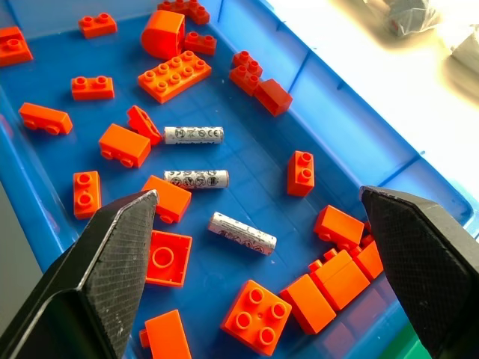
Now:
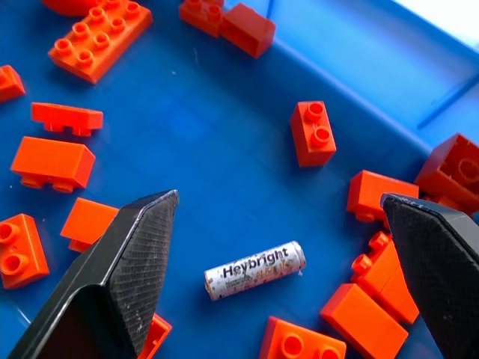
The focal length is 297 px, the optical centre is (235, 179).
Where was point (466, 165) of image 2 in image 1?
hidden
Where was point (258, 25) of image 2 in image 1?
[281, 96]
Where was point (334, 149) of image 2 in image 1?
[312, 185]
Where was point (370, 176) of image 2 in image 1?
[332, 209]
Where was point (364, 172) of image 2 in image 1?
[329, 206]
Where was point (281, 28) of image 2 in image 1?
[295, 101]
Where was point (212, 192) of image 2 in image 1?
[223, 194]
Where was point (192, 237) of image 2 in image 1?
[203, 219]
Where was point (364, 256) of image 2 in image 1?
[317, 261]
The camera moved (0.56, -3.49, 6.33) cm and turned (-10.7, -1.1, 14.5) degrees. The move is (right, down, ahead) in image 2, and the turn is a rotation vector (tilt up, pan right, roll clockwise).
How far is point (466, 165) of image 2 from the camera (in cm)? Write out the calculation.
Match in image 1: hidden, so can't triangulate
Estimated depth ≈ 14.7 cm
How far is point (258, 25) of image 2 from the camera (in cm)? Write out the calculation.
Match in image 1: (281, 96)
Lens distortion: small
With the camera's turn undone = (281, 96) rotated by (10.7, 1.1, -14.5) degrees = (259, 22)
Disparity in y = 22 - 25 = -3 px, too small to triangulate
Estimated depth ≈ 18.1 cm
